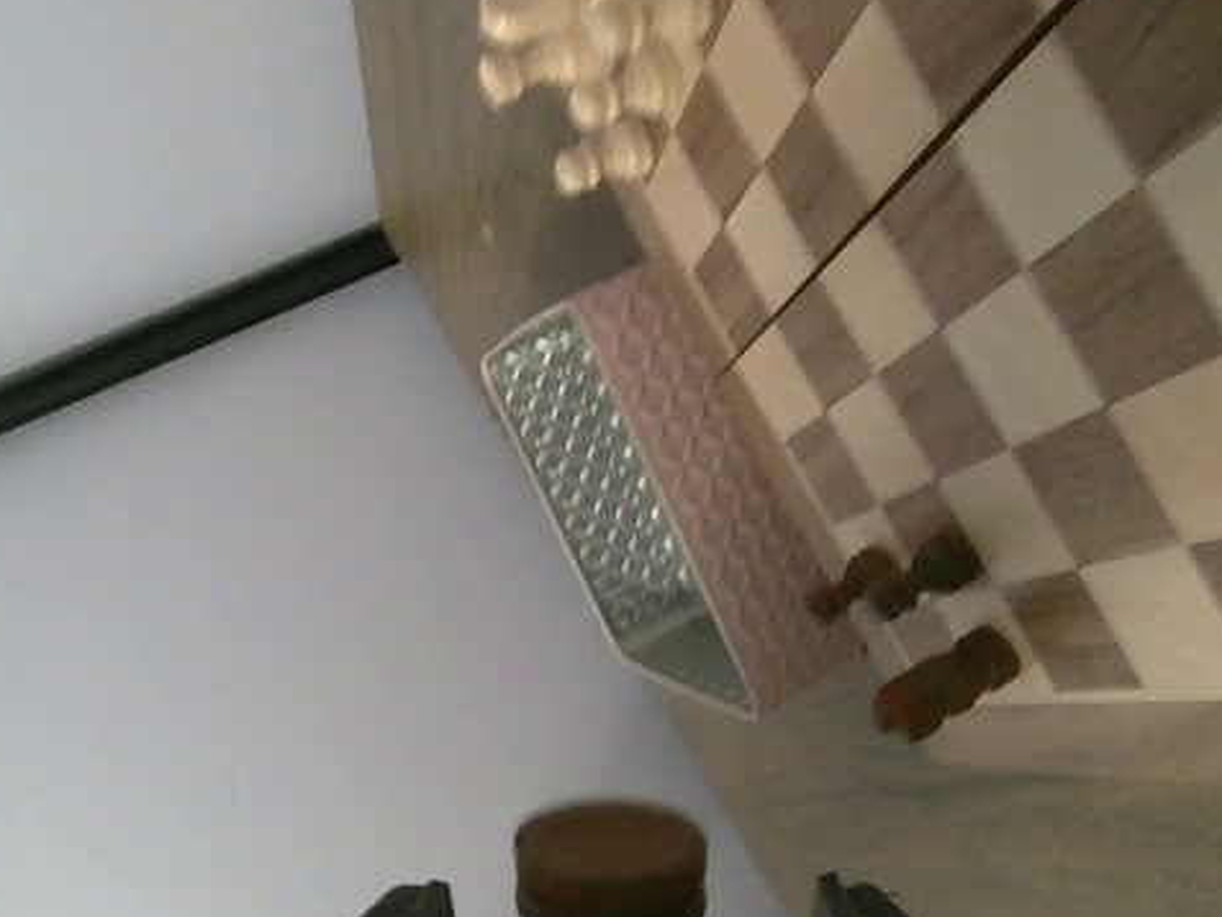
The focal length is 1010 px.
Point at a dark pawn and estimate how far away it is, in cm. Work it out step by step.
Location: (948, 681)
Edges: (881, 726), (1012, 645)
Span in pixels = sqrt((1012 - 881)**2 + (726 - 645)**2) = 154 px
Real span ~ 4.0 cm
Depth = focal length * real span / span in pixels = 1010 * 4.0 / 154 = 26.2 cm
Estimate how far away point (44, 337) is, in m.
0.74
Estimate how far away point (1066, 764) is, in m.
0.26
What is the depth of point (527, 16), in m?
0.26
